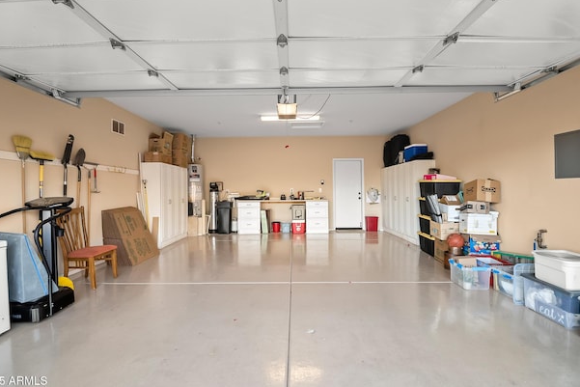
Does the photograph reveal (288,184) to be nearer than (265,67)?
No

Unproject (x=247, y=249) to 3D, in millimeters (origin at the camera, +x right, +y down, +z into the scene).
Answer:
(-829, 1086, 5365)

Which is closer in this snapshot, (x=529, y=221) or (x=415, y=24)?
(x=415, y=24)

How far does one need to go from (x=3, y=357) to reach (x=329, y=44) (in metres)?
3.40

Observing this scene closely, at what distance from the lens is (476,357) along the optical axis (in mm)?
1909

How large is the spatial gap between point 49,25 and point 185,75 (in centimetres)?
116

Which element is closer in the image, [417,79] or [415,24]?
[415,24]

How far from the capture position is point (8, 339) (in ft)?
7.09

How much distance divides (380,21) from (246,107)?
10.5 feet

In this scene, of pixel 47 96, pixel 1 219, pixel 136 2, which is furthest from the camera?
pixel 47 96

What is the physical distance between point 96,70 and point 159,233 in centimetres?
327

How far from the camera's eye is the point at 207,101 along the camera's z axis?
450 centimetres

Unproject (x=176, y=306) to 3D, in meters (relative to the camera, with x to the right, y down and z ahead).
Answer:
(-1.14, 1.13, 2.76)

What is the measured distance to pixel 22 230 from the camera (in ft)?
9.65

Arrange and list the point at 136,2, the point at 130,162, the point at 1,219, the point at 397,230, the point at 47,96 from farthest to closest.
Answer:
the point at 397,230 > the point at 130,162 > the point at 47,96 > the point at 1,219 > the point at 136,2

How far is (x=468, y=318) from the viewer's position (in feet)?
8.08

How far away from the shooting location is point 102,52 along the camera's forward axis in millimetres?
2399

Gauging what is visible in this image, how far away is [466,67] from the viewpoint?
2814mm

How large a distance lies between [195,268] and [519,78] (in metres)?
4.74

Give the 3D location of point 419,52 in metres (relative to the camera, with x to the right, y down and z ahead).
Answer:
(1.15, -1.26, 2.48)

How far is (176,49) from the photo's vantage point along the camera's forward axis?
2.38 m

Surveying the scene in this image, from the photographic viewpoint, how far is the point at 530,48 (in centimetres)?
244

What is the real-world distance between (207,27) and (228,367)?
2413 millimetres
